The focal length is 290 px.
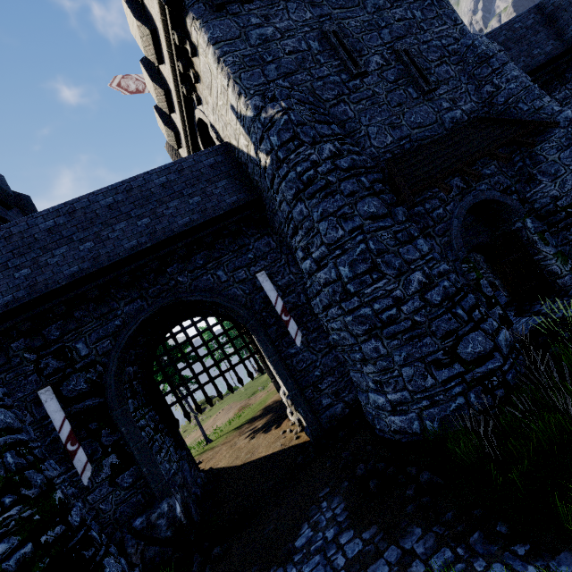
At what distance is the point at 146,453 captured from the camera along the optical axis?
8.66 meters

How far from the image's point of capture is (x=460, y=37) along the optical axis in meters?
10.7

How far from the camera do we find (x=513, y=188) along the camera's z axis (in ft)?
31.8

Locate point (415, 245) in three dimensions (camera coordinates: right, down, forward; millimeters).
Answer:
(3318, -1045, 7348)

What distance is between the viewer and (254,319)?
10.0 meters

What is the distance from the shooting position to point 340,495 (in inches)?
259

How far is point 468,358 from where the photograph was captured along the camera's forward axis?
6570 mm

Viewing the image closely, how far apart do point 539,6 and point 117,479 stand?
2534 centimetres

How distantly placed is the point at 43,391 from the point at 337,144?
10.5 metres

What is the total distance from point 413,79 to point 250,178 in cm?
647

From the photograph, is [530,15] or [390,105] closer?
[390,105]

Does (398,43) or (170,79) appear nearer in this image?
(398,43)

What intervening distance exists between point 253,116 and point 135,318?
728 cm

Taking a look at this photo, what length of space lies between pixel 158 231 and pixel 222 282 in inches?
109

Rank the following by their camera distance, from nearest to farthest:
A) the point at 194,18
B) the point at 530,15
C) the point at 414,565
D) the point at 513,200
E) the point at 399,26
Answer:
the point at 414,565
the point at 194,18
the point at 513,200
the point at 399,26
the point at 530,15

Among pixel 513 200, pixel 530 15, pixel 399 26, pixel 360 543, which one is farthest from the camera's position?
pixel 530 15

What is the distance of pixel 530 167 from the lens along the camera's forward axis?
966 centimetres

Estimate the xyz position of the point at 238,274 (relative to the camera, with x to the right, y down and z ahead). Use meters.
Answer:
(-1.75, -0.41, 10.48)

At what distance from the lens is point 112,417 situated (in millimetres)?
8711

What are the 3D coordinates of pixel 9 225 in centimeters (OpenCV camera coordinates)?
(-855, -186, 884)

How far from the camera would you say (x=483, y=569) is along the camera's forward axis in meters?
3.78

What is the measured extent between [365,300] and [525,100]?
31.6ft

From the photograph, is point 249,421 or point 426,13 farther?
point 249,421
